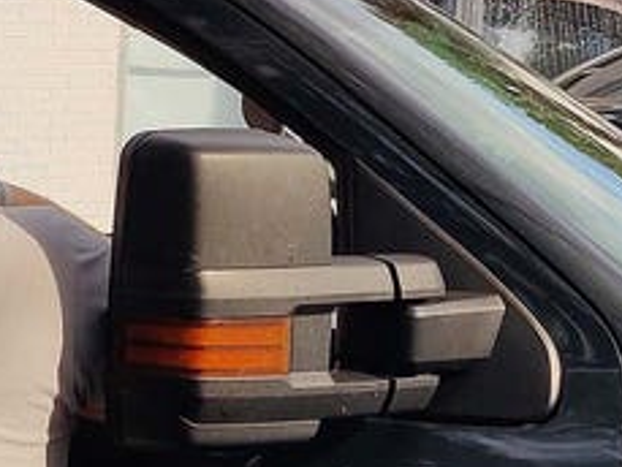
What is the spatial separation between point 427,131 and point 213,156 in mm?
391

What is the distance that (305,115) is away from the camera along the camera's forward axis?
7.90ft

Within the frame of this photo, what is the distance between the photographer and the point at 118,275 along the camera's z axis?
86.0 inches

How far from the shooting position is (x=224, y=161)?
209cm

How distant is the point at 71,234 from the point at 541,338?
1.71 ft

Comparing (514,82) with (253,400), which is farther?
(514,82)

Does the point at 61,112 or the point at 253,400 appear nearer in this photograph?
the point at 253,400

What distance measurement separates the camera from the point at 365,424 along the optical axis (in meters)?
2.31

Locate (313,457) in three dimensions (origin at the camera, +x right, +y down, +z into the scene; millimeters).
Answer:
(3, 240, 2298)

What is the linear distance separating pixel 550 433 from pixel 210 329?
0.42m

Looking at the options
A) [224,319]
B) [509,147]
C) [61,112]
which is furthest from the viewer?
[61,112]

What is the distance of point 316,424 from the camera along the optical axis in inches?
86.6

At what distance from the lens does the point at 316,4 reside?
255cm

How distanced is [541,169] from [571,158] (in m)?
0.17

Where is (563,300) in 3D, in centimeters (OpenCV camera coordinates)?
(27, 7, 235)

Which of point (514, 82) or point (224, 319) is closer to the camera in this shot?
point (224, 319)

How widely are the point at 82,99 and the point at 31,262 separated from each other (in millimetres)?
1739

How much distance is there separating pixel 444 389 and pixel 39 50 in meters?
1.32

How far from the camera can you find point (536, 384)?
2.32 m

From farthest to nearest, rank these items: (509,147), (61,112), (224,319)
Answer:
(61,112) → (509,147) → (224,319)

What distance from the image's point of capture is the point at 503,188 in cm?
241

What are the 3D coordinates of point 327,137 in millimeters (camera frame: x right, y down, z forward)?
(18, -108, 2401)

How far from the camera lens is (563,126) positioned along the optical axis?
2.87 meters
